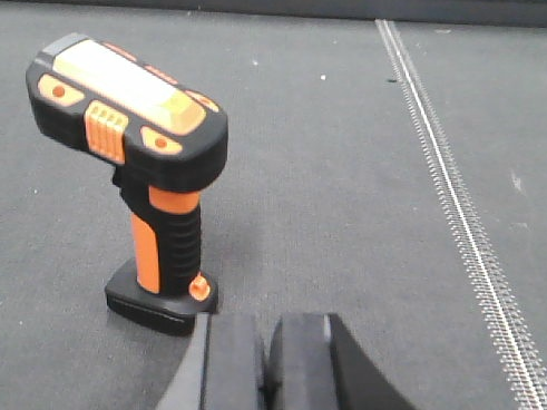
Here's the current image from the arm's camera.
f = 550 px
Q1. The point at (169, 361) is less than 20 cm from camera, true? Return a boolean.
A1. false

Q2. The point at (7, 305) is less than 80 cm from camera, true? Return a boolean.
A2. true

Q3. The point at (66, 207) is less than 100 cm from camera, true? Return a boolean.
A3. true

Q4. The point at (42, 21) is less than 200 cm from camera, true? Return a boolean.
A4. true

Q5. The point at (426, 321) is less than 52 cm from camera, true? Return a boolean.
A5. true

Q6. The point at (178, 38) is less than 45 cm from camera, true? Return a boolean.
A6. false

